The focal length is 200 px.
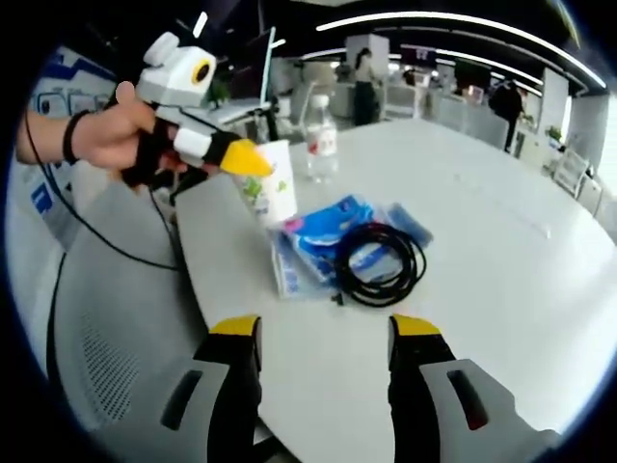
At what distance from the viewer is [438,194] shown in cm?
35.7

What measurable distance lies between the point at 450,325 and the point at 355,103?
3713mm

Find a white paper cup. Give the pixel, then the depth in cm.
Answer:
(271, 190), 19.5 cm

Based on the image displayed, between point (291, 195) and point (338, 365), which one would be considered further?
point (291, 195)

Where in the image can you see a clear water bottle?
(319, 141)

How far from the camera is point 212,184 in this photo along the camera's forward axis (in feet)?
1.500

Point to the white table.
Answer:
(501,251)

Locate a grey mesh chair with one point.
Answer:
[107, 338]

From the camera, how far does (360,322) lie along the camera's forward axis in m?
0.194

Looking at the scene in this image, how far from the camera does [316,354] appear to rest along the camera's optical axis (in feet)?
0.562

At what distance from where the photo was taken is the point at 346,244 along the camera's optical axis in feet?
0.803

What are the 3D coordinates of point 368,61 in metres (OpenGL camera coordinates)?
(0.829, 2.718, -2.488)

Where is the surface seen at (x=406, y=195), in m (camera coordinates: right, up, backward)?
(0.166, 0.058, -0.359)

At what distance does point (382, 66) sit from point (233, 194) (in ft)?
11.931

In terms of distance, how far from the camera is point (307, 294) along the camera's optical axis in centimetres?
21.9

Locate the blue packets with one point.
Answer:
[318, 234]

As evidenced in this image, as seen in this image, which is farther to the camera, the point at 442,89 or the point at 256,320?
the point at 442,89

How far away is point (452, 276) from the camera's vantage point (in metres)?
0.219

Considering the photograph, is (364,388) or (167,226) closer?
(364,388)

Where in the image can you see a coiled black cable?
(377, 261)

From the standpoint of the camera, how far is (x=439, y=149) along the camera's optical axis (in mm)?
545

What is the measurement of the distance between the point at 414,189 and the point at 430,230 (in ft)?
0.389

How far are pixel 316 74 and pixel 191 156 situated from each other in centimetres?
486.6
